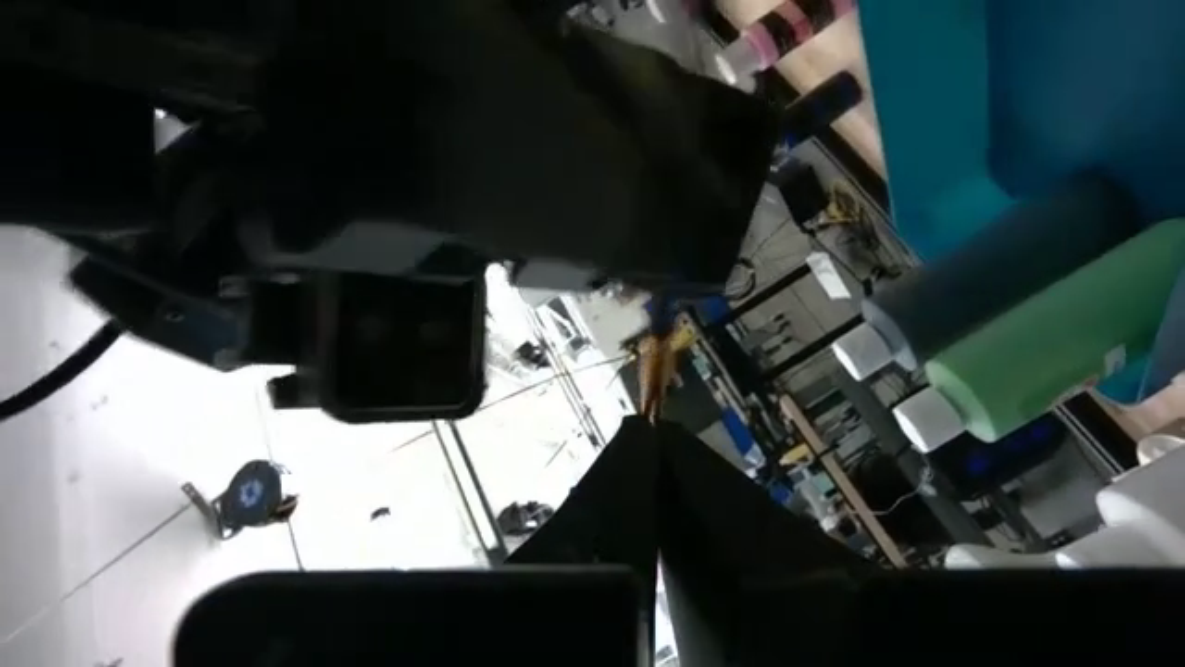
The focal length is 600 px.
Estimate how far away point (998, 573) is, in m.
0.04
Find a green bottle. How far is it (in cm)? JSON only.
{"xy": [1063, 341], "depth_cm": 28.2}
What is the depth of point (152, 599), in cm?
211.9
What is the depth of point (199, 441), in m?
2.62
